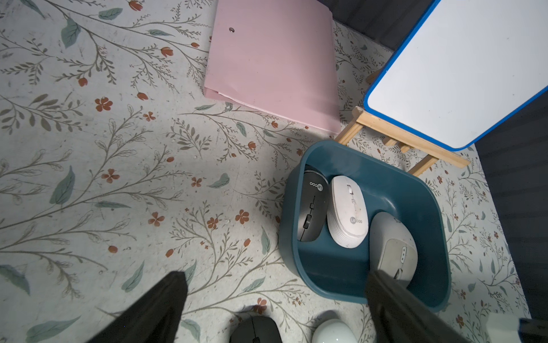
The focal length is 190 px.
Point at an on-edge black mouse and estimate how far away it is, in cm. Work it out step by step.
Location: (257, 330)
Edges: (235, 329), (278, 329)
Apparent size = 278 − 235 = 43 px
True size ≈ 4.5 cm
Distance = focal length × true size / apparent size = 190 × 4.5 / 43 = 19.9 cm
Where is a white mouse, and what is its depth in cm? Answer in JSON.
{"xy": [392, 248], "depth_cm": 26.8}
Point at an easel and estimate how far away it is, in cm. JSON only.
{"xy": [400, 137], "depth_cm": 27.3}
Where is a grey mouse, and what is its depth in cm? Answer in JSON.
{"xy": [314, 195], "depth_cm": 24.9}
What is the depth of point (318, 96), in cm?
34.3
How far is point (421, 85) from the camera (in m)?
0.241
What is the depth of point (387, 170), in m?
0.286
